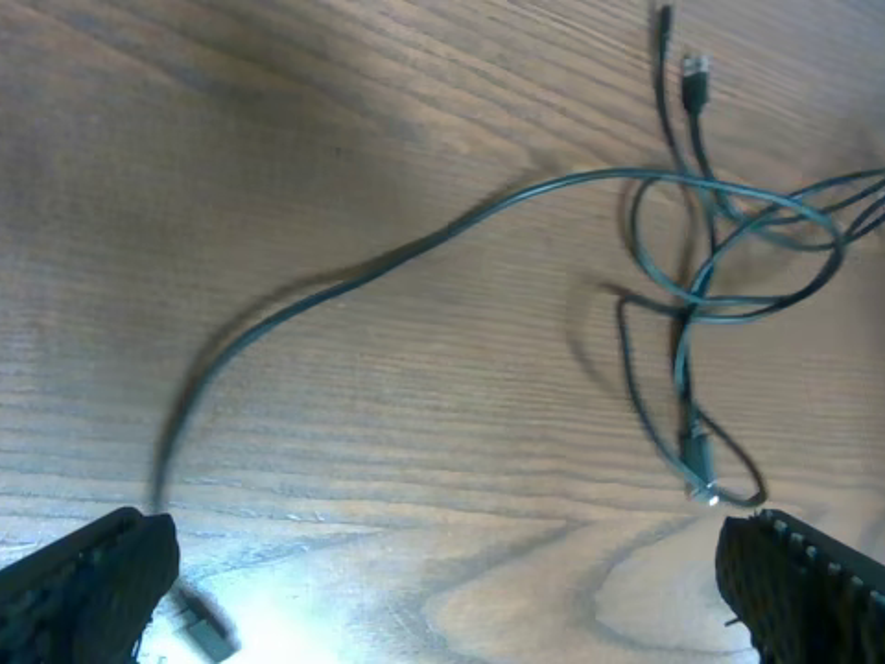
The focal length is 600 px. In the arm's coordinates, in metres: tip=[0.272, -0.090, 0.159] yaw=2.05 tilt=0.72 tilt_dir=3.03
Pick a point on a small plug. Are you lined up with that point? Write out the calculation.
Small plug: pixel (696, 63)
Going straight down, the gripper lands at: (267, 460)
Offset right in the image: about 0.247 m
Offset up in the image: about 0.238 m
Image right, in the arm's axes = (cos(yaw), sin(yaw)) = (cos(2.05), sin(2.05)) = (-0.461, 0.887)
Image up, in the arm's axes = (-sin(yaw), cos(yaw)) = (-0.887, -0.461)
Move = offset right * image right + offset up * image up = 0.247 * (-0.461, 0.887) + 0.238 * (-0.887, -0.461) = (-0.325, 0.109) m
Target = tip + move = (0.272, -0.090) + (-0.325, 0.109) = (-0.053, 0.019) m
Distance to move = sqrt((-0.325)^2 + 0.109^2) = 0.343 m
Lined up (within 0.02 m)? 0.343 >= 0.02, so no
